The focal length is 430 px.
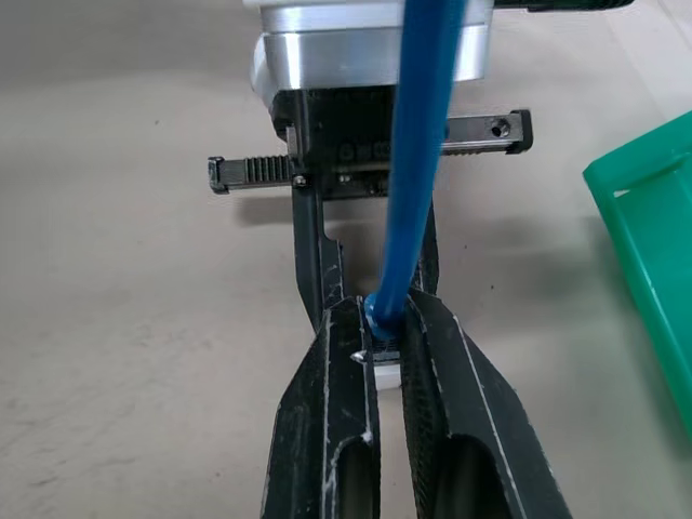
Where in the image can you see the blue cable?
[416, 142]

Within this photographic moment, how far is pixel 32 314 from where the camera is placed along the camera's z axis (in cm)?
14.8

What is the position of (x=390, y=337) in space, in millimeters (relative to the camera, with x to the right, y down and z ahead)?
(10, 16, 88)

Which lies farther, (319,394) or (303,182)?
(303,182)

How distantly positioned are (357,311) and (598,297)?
127 mm

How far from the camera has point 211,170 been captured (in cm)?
14.6

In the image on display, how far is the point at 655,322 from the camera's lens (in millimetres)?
138

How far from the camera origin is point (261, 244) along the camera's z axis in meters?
0.164

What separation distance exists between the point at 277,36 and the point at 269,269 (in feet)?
0.287

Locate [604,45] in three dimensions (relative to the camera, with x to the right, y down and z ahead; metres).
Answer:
(0.139, -0.112, 0.221)

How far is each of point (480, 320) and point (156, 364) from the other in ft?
0.378

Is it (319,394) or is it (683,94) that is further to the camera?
(683,94)

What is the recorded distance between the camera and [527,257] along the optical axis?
0.167 m

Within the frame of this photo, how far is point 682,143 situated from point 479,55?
3.35 inches

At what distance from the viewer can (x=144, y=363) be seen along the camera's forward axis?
0.472 feet

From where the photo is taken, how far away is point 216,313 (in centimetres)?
15.2

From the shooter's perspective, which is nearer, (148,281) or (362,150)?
(362,150)

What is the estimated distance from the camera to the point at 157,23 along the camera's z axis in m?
0.208
